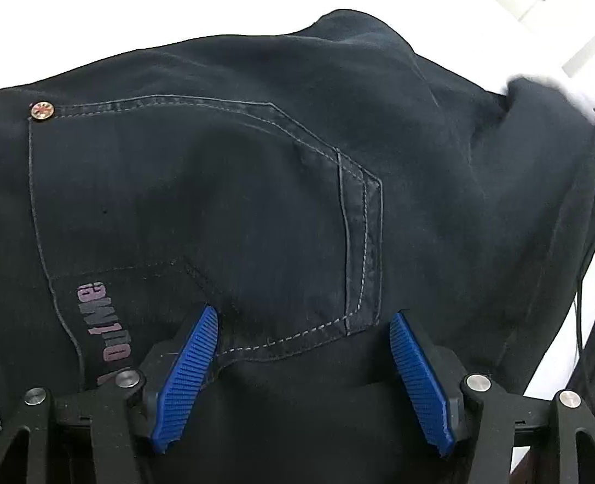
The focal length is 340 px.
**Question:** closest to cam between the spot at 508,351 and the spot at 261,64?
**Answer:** spot at 508,351

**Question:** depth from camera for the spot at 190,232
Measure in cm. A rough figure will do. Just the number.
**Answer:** 12

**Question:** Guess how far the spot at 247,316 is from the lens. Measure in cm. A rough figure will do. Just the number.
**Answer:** 12

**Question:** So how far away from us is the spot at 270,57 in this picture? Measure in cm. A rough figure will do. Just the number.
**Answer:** 16

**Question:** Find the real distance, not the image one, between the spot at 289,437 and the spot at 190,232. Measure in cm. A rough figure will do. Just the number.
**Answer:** 8

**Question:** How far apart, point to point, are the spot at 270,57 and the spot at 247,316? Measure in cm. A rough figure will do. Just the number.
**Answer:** 13

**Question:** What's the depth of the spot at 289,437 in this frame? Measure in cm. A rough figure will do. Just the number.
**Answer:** 10

